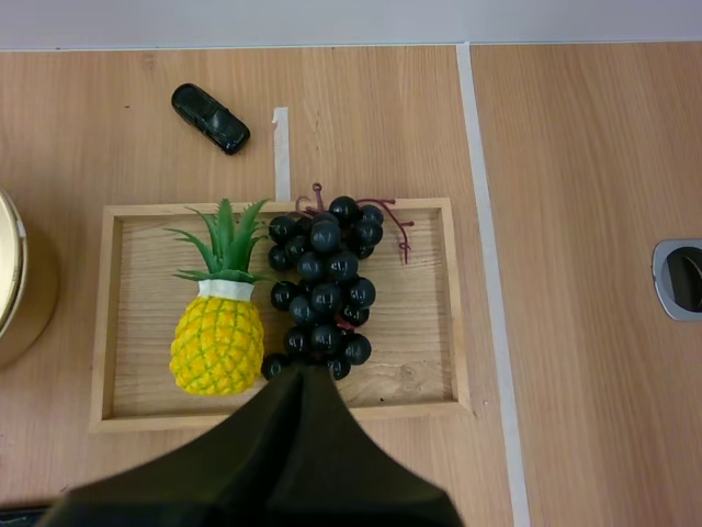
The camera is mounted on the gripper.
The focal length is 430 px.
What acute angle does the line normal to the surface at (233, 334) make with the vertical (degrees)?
30
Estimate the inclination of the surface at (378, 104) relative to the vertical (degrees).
90
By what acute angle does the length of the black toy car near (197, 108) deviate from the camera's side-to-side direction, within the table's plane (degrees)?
38
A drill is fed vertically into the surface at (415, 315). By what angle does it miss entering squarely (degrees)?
0
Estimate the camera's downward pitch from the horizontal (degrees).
79
